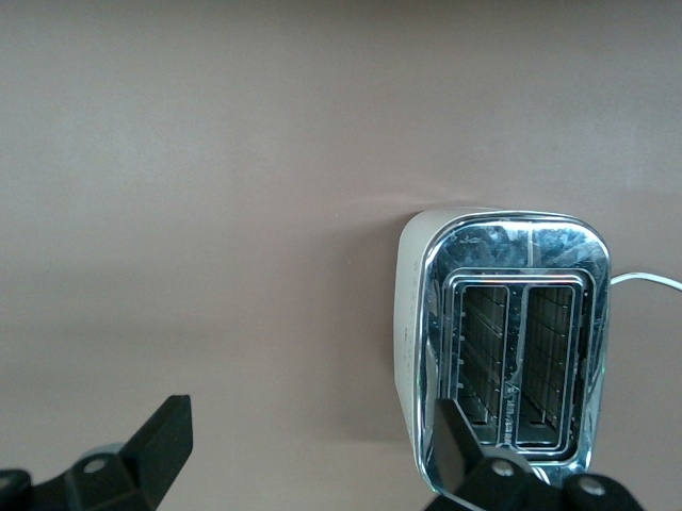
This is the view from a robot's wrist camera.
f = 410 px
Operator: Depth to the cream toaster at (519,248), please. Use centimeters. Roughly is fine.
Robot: Somewhere near 32 centimetres.
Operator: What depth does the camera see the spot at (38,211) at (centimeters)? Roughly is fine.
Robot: Maybe 49 centimetres.
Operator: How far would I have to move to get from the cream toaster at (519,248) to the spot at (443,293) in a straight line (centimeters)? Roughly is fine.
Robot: The distance is about 7 centimetres.
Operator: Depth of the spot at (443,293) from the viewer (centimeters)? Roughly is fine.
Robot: I'd say 33 centimetres.
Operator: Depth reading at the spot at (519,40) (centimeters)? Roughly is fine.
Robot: I'd say 47 centimetres.
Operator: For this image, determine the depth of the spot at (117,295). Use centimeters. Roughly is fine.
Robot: Roughly 51 centimetres.
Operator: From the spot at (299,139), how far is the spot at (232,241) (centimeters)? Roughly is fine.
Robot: Roughly 15 centimetres.
